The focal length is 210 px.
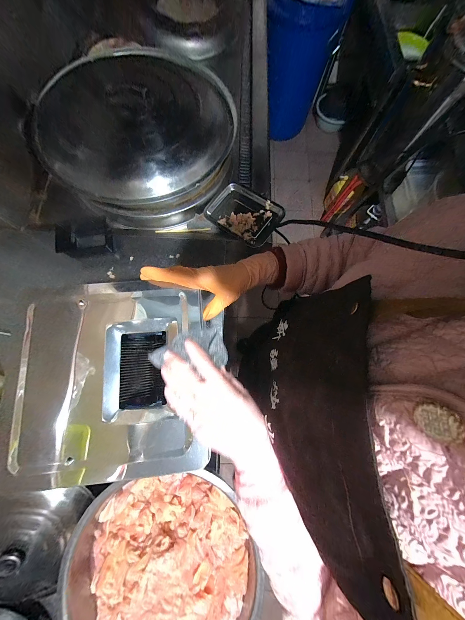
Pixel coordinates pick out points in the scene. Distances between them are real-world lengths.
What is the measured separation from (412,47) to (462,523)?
2.71 m

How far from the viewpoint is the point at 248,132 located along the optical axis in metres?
0.93

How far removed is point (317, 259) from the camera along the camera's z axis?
1.151ft

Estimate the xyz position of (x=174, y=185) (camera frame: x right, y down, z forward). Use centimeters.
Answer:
(-17.3, -37.5, 62.2)

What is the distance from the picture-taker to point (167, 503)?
0.44 meters

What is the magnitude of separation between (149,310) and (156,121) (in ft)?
2.17

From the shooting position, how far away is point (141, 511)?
1.422 ft

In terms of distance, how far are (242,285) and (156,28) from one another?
1490 millimetres

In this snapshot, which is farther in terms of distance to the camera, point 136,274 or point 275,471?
point 136,274

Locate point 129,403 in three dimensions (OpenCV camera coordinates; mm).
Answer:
(-166, 150, 334)

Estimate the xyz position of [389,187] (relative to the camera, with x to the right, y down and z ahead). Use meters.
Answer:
(0.910, -0.709, 1.198)

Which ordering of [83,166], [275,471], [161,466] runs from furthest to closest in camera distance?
[83,166]
[161,466]
[275,471]

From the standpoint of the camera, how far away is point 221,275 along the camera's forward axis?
1.081 ft

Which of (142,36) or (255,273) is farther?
(142,36)

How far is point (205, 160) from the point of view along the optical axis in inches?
25.70

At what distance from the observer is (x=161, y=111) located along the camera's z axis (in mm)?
649

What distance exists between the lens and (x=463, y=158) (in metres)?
0.89

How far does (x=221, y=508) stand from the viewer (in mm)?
444

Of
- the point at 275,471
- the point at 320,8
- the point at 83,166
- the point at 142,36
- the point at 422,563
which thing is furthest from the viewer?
the point at 320,8

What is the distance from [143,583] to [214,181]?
3.478 ft

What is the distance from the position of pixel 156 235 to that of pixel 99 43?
1.14m

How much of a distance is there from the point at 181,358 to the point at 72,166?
2.317 ft

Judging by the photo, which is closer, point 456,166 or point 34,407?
point 34,407
